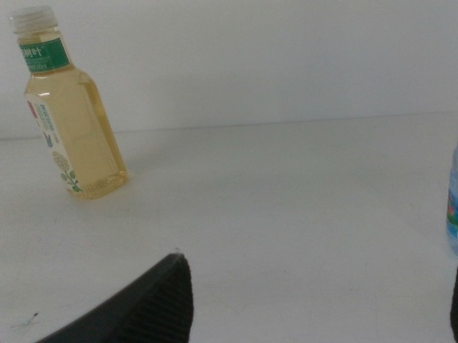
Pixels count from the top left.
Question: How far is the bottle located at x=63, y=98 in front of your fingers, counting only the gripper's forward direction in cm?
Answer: 33.7

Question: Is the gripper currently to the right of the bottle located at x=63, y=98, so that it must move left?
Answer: Yes

